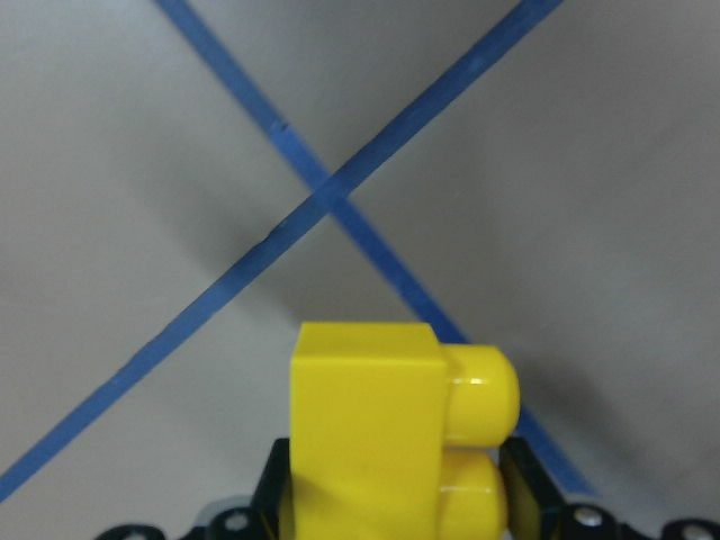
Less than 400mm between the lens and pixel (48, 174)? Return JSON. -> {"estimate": true}
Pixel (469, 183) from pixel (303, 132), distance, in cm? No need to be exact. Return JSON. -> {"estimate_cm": 7}
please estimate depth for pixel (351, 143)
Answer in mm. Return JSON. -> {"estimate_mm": 203}
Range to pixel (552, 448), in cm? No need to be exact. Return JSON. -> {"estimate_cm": 22}
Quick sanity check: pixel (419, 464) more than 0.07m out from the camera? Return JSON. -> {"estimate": true}
